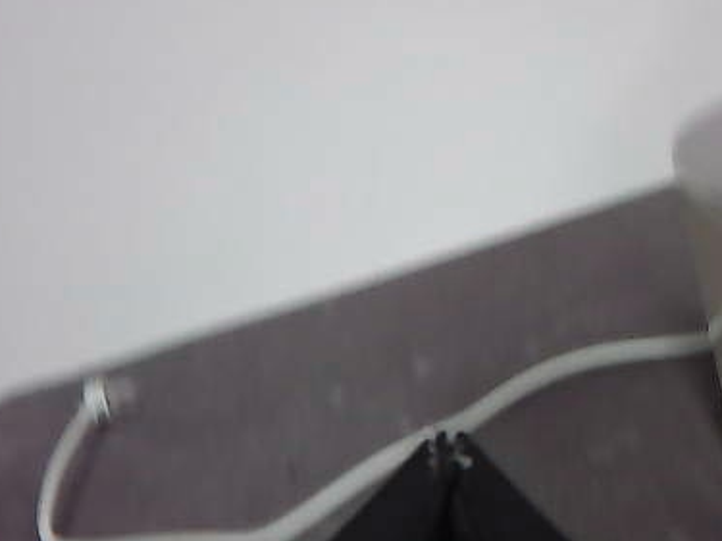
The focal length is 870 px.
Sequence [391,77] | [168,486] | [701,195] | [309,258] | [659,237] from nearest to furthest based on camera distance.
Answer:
[701,195]
[168,486]
[659,237]
[391,77]
[309,258]

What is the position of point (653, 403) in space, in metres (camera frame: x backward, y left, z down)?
(-0.502, -0.173, 0.079)

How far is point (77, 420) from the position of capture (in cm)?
73.6

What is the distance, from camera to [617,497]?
44.3cm

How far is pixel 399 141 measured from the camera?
2.561ft

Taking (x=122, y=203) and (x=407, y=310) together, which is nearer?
(x=407, y=310)

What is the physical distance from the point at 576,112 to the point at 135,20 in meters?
0.38

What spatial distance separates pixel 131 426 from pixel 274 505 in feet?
0.70

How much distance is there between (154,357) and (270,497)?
314 mm

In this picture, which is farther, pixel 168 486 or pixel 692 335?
pixel 168 486

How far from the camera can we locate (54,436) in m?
0.76

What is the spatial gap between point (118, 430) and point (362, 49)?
0.37m

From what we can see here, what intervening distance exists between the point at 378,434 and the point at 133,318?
34.8 centimetres

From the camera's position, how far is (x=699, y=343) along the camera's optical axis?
537 mm

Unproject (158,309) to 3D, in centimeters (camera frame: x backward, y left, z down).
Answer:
(-83.9, 18.7, 3.6)

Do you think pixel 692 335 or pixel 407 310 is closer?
pixel 692 335

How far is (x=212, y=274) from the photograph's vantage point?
2.710 feet

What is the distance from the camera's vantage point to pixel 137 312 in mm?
839

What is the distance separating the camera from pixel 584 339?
1.939ft

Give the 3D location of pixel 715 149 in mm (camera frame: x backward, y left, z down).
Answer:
(-332, -138, -48)

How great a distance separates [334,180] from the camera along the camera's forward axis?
0.79 meters

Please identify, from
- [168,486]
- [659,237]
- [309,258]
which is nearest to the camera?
[168,486]

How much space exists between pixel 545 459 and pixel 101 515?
315mm
